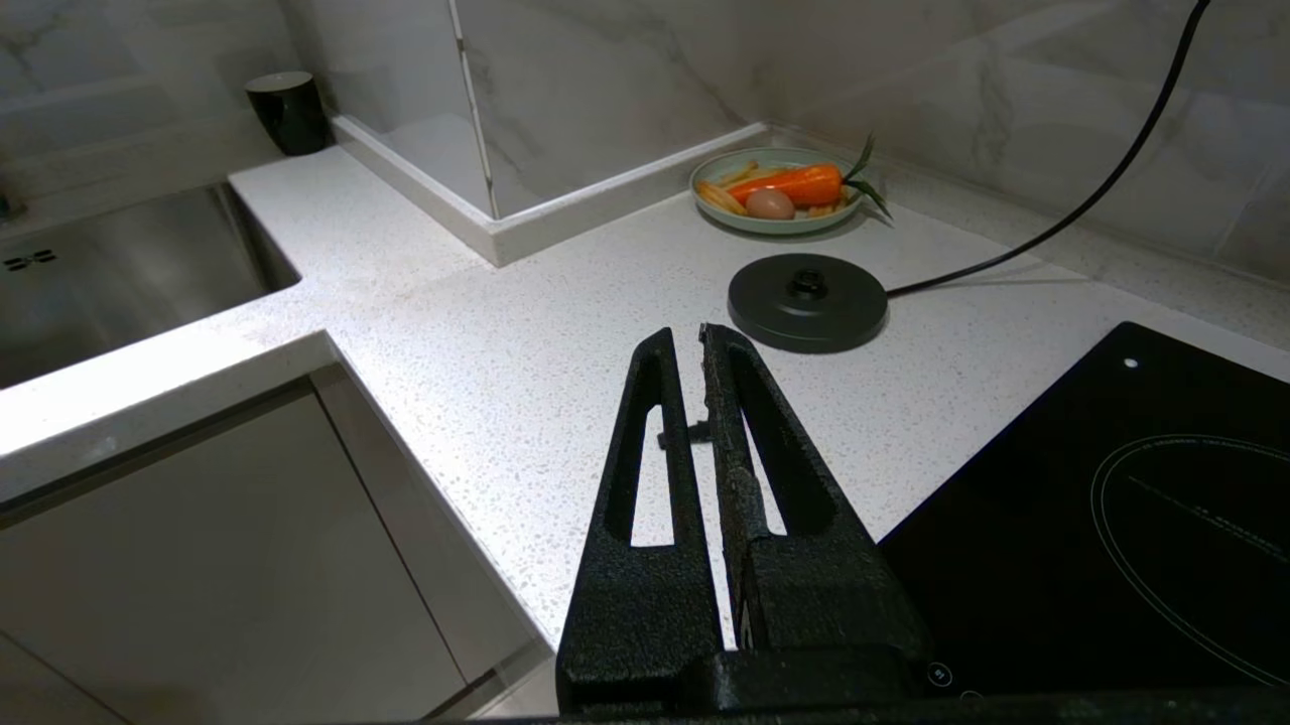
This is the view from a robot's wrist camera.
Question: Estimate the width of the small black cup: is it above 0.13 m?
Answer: No

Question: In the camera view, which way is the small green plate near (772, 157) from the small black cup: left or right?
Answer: Right

